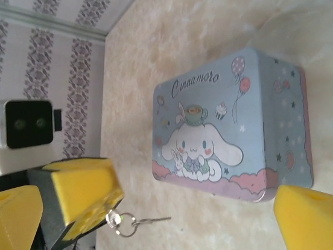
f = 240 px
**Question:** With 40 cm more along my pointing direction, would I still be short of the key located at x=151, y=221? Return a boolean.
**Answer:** false

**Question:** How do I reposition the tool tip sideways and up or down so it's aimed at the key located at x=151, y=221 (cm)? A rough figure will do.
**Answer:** left by 1 cm; down by 31 cm

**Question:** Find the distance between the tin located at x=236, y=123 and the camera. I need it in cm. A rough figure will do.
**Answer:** 21 cm

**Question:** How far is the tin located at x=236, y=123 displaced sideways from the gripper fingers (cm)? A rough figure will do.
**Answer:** right by 7 cm

